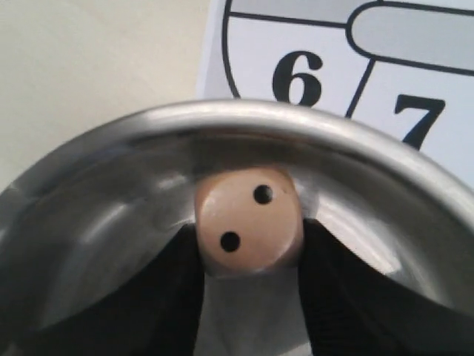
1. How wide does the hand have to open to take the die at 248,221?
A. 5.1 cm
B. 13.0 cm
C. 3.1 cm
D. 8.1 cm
C.
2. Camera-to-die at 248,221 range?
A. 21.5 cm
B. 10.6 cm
B.
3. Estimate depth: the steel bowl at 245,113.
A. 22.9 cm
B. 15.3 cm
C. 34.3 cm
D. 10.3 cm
D.
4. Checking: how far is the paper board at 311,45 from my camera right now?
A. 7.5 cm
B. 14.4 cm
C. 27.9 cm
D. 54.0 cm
B.
